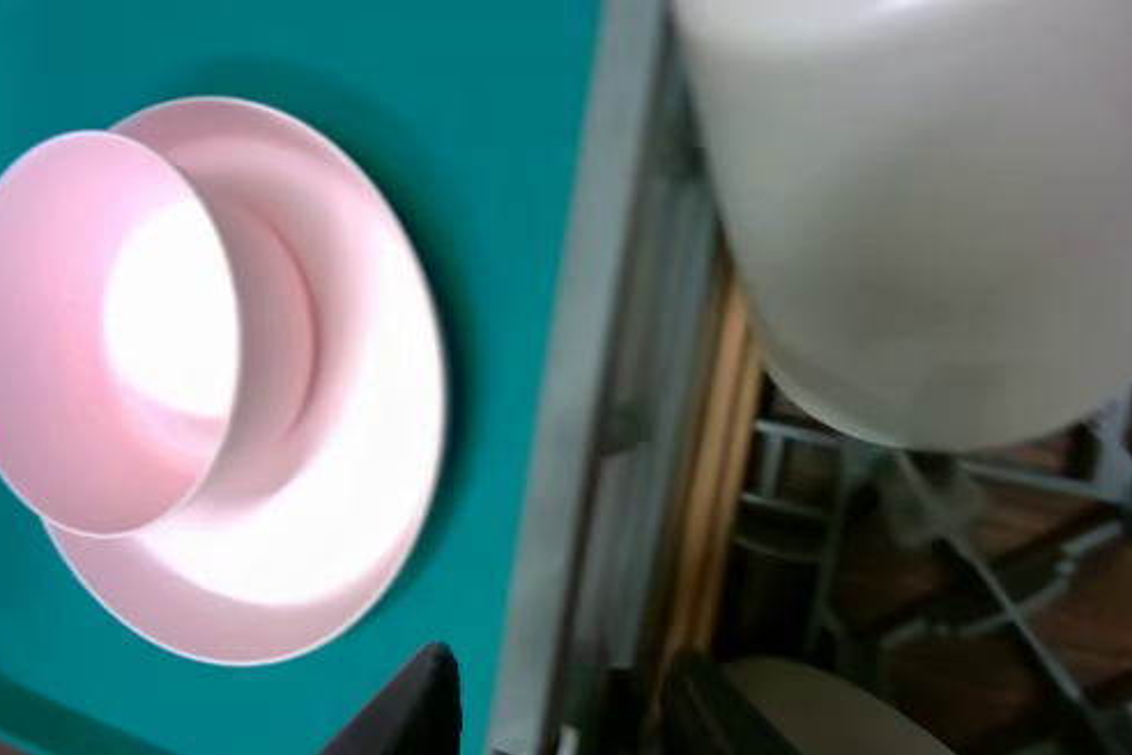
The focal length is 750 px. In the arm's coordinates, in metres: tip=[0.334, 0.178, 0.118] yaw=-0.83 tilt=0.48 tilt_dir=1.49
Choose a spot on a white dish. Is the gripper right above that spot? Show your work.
White dish: at (932, 208)
Where the gripper would land: (674, 543)
Gap right in the image: about 0.044 m
Gap up in the image: about 0.061 m
Image right, in the arm's axes = (cos(yaw), sin(yaw)) = (cos(-0.83), sin(-0.83)) = (0.675, -0.738)
Image up, in the arm's axes = (-sin(yaw), cos(yaw)) = (0.738, 0.675)
Move = gap right * image right + gap up * image up = 0.044 * (0.675, -0.738) + 0.061 * (0.738, 0.675) = (0.075, 0.009) m
Target = tip + move = (0.334, 0.178) + (0.075, 0.009) = (0.409, 0.187) m
Length of the move = sqrt(0.075^2 + 0.009^2) = 0.076 m
Lined up (within 0.02 m)? 0.076 >= 0.02, so no
